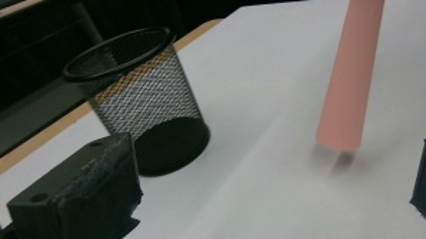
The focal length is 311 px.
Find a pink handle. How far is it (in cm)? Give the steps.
Position in the image: (348, 68)
Endpoints: (331, 72), (371, 80)
Apparent size = √((371 - 331)² + (80 - 72)²) = 41 px
True size ≈ 2.5 cm
Depth = focal length · true size / apparent size = 311 · 2.5 / 41 = 19.0 cm
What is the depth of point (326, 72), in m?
0.336
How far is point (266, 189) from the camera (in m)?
0.227
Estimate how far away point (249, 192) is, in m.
0.229
